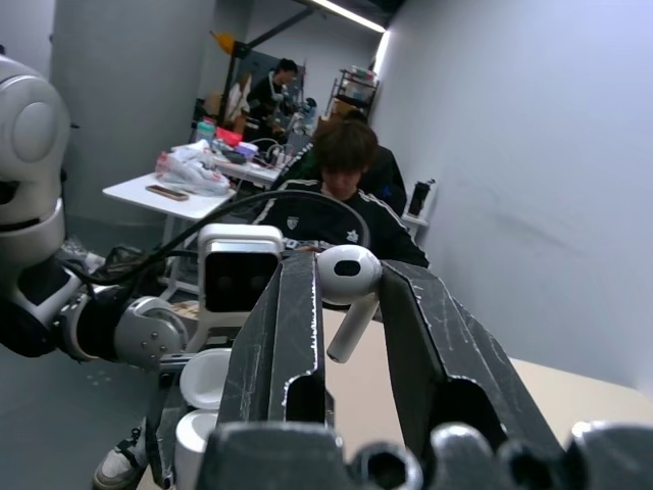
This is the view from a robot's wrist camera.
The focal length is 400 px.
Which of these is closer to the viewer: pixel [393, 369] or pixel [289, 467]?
pixel [289, 467]
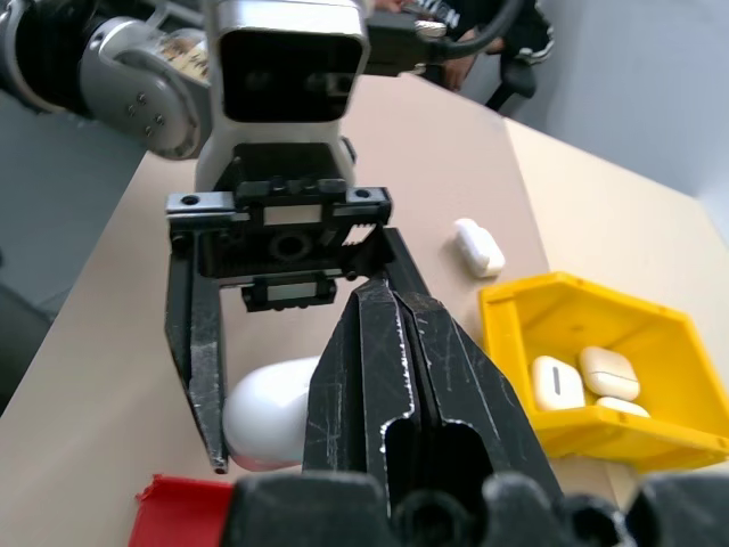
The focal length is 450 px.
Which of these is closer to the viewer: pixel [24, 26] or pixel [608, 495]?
pixel [24, 26]
